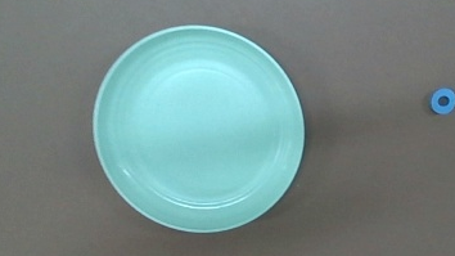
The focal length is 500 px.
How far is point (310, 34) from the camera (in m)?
0.469
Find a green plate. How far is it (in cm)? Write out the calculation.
Pixel: (201, 129)
Endpoints: (93, 129), (305, 129)
Size in pixels = 305 − 93 = 212 px
Physical size ≈ 19.8 cm
Depth = focal length × physical size ÷ size in pixels = 500 × 19.8 ÷ 212 = 46.7 cm
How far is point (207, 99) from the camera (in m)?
0.480
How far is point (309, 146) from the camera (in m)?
0.502
